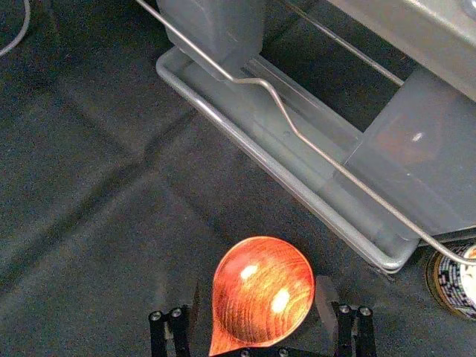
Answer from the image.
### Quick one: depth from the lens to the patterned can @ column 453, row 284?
About 167 mm.

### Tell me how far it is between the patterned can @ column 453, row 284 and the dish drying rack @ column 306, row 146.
About 122 mm.

